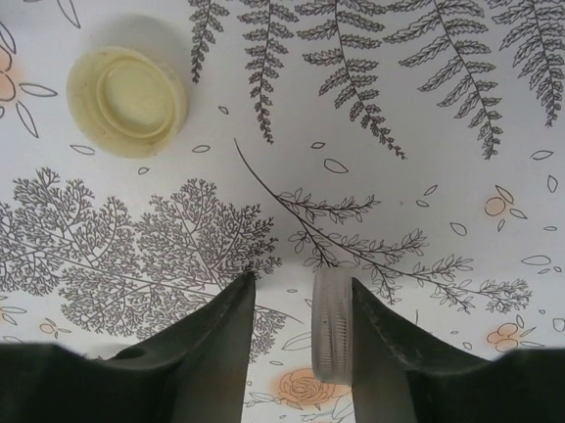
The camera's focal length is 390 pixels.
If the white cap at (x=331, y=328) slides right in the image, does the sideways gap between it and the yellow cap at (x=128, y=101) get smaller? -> no
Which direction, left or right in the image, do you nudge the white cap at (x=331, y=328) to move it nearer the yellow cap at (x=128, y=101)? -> left
